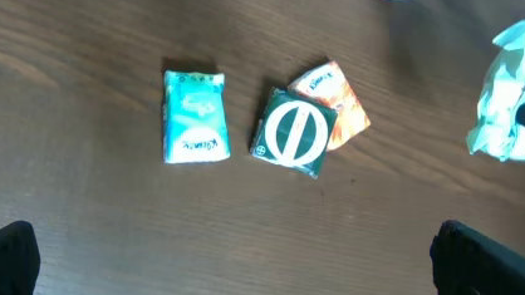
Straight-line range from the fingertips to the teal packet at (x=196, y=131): 9.3 inches.
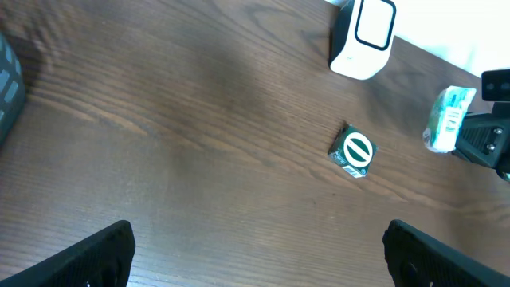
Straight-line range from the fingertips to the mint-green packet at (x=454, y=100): 12.1 inches.
